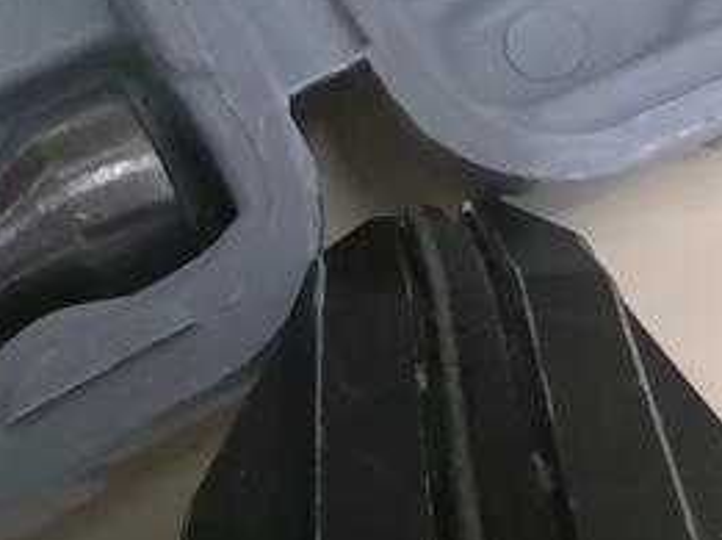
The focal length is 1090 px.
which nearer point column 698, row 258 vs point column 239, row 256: Point column 239, row 256.
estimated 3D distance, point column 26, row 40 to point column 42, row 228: 0.021m.
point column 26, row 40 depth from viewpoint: 0.103m.
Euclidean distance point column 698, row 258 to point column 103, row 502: 0.063m.
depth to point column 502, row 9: 0.108m.
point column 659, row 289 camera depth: 0.111m.
